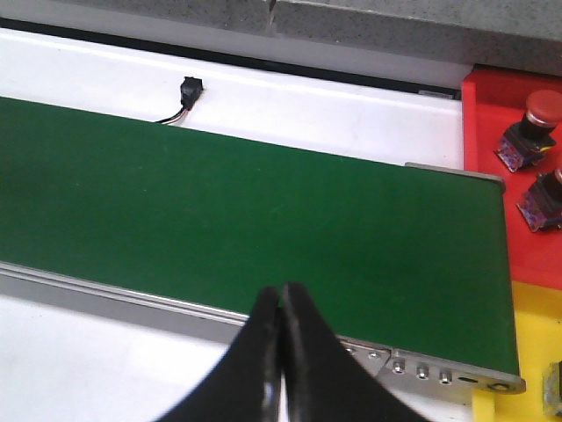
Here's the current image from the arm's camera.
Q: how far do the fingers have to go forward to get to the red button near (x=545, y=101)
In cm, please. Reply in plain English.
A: 28.7 cm from the fingertips.
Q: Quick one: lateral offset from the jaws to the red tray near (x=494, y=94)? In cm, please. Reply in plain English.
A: For the red tray near (x=494, y=94): 23.5 cm right.
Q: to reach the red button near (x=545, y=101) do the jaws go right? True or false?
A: True.
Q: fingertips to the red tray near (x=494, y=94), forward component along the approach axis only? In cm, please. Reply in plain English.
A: Around 38.2 cm to go.
